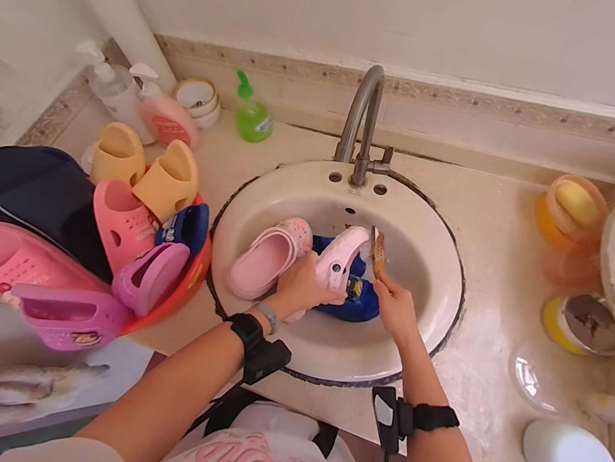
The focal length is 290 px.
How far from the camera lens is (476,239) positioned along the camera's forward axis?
0.589m

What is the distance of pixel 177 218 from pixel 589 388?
730mm

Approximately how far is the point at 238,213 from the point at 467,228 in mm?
485

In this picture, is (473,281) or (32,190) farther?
(473,281)

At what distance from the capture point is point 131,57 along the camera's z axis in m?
0.656

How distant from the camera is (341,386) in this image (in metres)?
0.499

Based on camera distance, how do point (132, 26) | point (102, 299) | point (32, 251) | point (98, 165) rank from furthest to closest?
point (132, 26)
point (98, 165)
point (32, 251)
point (102, 299)

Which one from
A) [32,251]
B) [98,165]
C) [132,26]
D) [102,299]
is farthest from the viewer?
[132,26]

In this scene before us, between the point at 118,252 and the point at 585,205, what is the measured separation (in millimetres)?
826

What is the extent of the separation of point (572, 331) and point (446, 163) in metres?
0.394

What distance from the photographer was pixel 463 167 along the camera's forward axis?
67.1cm

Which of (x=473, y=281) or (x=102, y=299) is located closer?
(x=102, y=299)

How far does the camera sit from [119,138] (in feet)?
1.638

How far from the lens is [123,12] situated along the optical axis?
23.44 inches

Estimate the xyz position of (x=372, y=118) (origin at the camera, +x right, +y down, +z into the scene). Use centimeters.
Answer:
(10.6, -18.3, 47.4)

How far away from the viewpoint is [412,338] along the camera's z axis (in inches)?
16.41

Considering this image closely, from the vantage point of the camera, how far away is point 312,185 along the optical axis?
65.1 cm

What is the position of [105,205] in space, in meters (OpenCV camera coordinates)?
(-0.314, -0.039, 0.451)

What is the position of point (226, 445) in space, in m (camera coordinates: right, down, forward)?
(-0.064, 0.169, 0.230)

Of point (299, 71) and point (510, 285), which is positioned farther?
point (299, 71)

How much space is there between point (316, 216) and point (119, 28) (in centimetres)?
57.5

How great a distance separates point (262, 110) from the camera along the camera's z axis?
67.1cm

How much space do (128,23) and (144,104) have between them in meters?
0.160
